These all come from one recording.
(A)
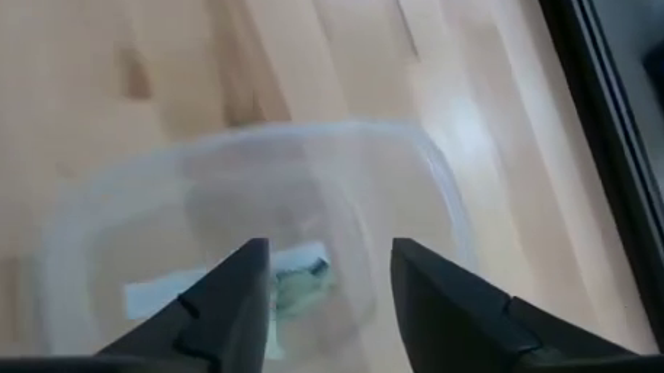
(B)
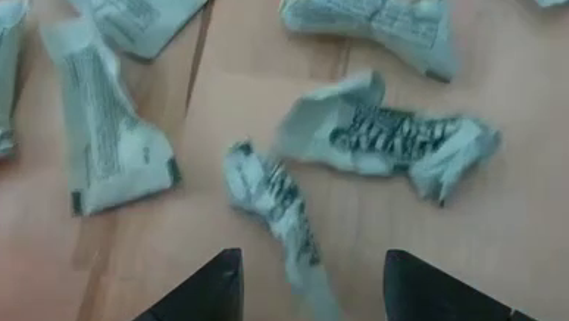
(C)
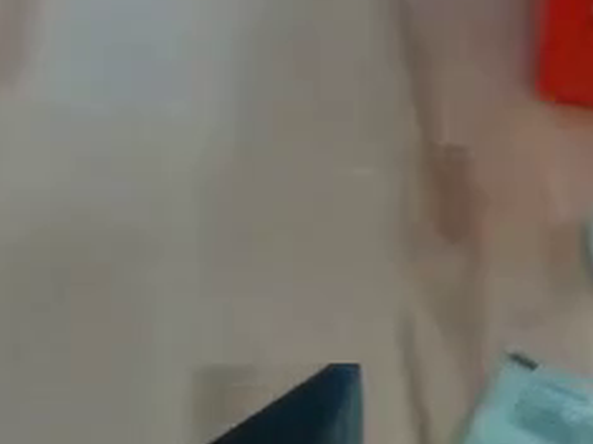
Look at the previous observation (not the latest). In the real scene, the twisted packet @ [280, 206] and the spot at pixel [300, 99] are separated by 0.03 m, point to point.
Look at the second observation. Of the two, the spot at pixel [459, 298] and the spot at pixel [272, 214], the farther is the spot at pixel [272, 214].
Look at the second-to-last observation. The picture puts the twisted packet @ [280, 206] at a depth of 0.12 m.
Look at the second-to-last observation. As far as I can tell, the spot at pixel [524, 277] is 0.11 m from the camera.
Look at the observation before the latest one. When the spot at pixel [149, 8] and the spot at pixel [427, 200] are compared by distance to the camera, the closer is the spot at pixel [427, 200].
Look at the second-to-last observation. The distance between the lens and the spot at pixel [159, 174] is 0.13 m.
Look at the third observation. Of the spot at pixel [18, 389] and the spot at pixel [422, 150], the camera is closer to the spot at pixel [18, 389].
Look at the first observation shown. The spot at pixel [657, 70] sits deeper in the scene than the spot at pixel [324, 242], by 1.91 m.
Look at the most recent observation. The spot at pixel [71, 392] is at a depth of 0.17 m.
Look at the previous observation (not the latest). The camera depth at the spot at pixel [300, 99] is 0.13 m.
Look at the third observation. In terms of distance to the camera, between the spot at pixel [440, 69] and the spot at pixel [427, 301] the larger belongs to the spot at pixel [440, 69].
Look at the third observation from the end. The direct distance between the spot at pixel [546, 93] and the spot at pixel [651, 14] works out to 2.48 m.
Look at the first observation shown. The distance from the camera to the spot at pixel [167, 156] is 0.17 m.
